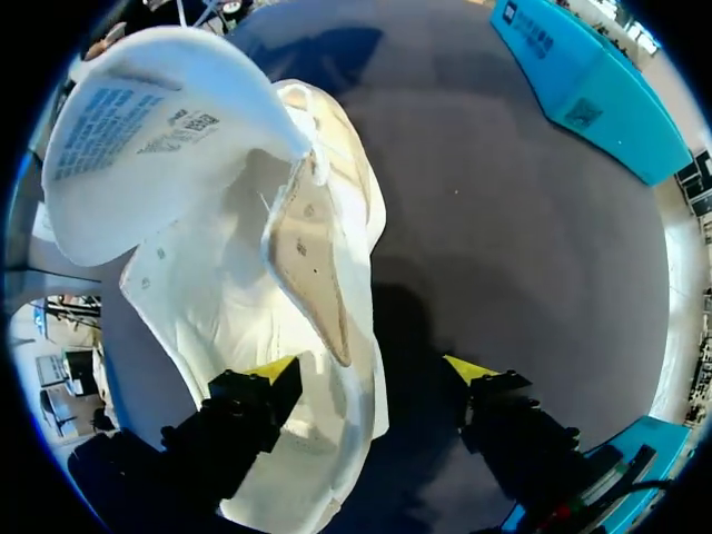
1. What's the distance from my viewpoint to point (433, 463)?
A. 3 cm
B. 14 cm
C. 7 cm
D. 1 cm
B
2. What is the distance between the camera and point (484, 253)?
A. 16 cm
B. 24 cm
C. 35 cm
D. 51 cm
A
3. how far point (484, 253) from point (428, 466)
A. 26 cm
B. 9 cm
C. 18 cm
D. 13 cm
C
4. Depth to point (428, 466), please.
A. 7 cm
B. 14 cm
B
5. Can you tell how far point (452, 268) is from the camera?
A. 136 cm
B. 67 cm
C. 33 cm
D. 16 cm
D
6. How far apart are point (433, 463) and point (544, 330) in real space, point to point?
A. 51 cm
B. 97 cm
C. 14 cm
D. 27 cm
C
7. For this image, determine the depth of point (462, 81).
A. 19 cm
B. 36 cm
A
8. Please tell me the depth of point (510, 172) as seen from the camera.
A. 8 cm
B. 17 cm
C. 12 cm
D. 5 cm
B
